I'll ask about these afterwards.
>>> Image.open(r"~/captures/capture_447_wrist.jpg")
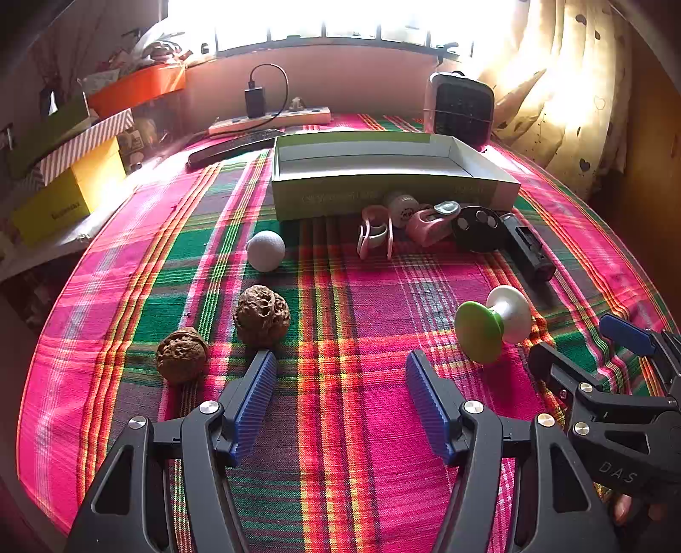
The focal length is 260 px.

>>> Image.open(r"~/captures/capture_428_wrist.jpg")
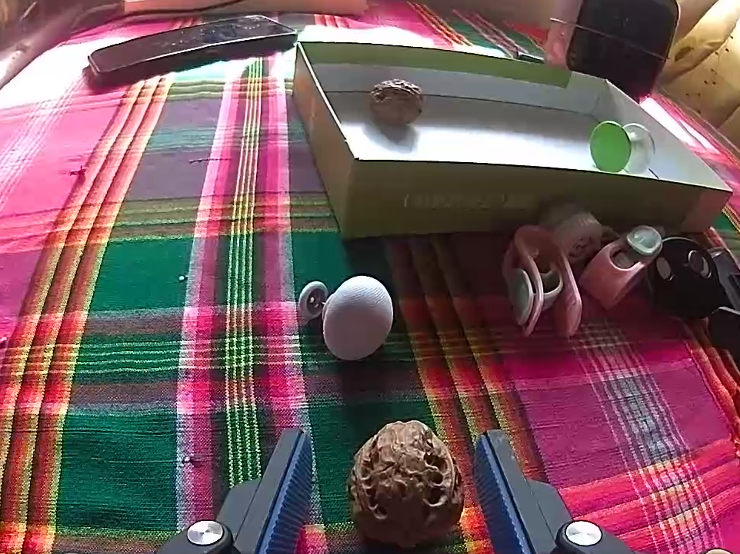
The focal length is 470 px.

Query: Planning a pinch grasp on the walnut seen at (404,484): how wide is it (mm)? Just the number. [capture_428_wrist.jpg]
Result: 26
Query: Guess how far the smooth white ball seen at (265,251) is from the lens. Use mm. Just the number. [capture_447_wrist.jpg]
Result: 153
